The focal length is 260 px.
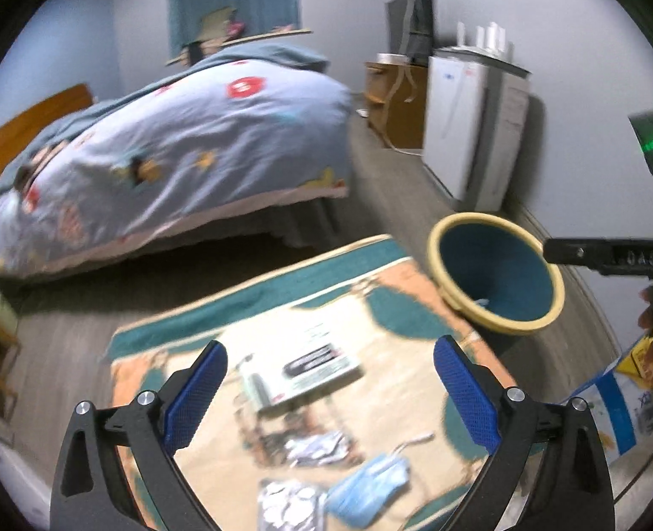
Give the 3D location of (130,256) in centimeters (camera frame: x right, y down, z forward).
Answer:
(-57.3, -2.7, 61.0)

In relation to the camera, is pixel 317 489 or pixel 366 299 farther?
pixel 366 299

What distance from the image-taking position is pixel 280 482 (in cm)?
20.0

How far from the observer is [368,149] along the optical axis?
1356 millimetres

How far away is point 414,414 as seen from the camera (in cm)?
24.6

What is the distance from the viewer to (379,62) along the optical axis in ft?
3.62

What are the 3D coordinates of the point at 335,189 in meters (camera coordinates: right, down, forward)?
(0.016, -0.136, 0.455)

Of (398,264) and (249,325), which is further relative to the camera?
(398,264)

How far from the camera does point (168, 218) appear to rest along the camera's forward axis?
494 millimetres

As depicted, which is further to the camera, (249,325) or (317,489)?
(249,325)

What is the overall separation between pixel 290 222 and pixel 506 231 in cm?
45.6

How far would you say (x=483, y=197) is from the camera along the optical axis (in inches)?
33.52

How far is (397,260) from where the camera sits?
40.5cm

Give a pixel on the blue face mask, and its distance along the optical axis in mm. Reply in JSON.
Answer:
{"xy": [368, 492], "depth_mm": 169}

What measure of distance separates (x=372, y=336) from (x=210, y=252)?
0.66m

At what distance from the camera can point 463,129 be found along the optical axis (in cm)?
71.9

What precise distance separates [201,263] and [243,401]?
0.60m

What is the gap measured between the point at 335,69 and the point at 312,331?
2990 mm
